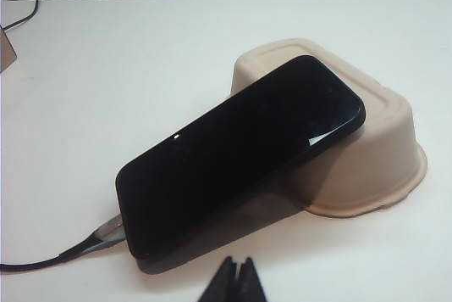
Operator: wondering how long the phone is
In millimeters, please.
Robot: around 161 mm
Operator: Depth of the phone from the viewer (millimeters)?
Robot: The phone sits about 239 mm away.
